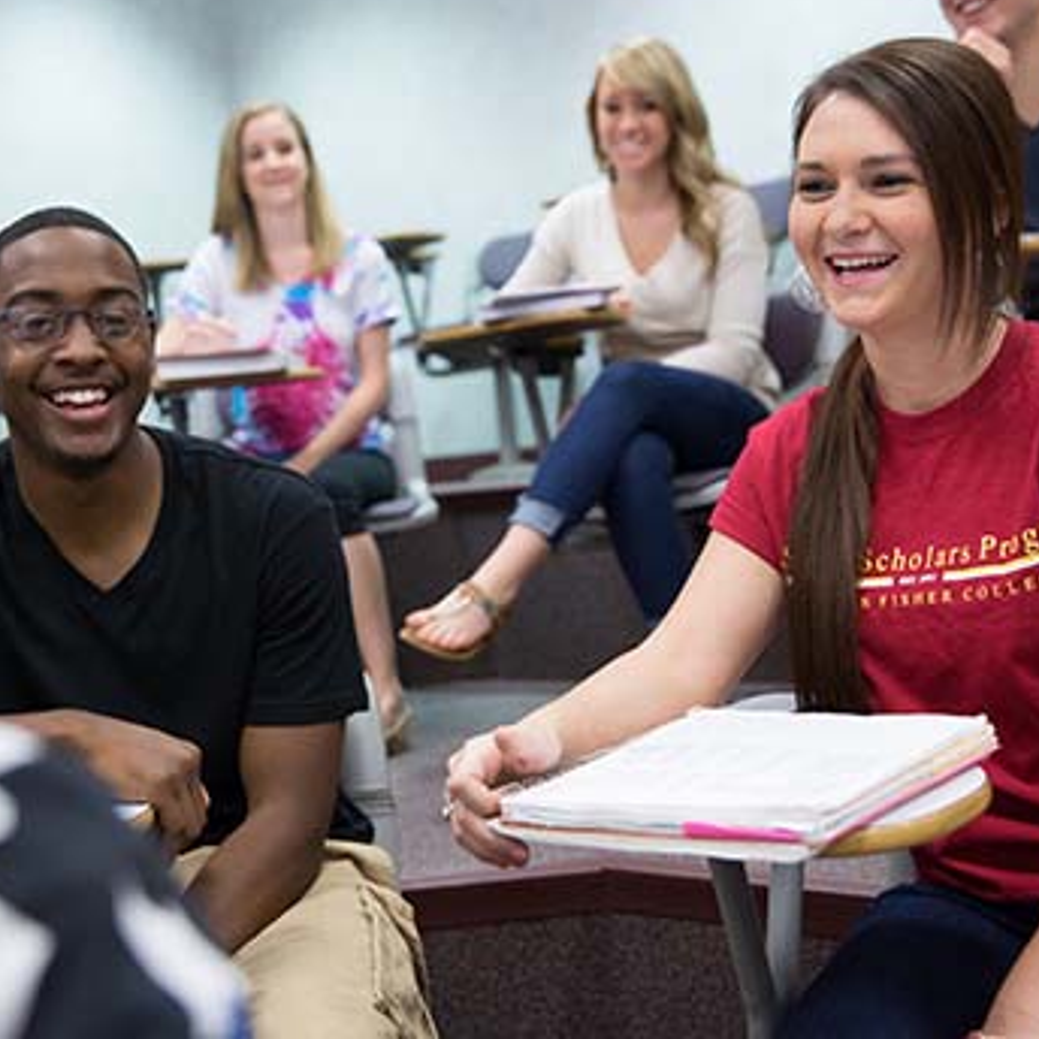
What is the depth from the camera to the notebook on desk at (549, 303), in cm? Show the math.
Opposite edges: (483, 308), (616, 293)
Actual size across the view: about 25.5 cm
Apparent size = sqrt((616 - 483)^2 + (308 - 293)^2) = 134 px
Focal length: about 1670 px
Depth = focal length * actual size / apparent size = 1670 * 25.5 / 134 = 317.8 cm
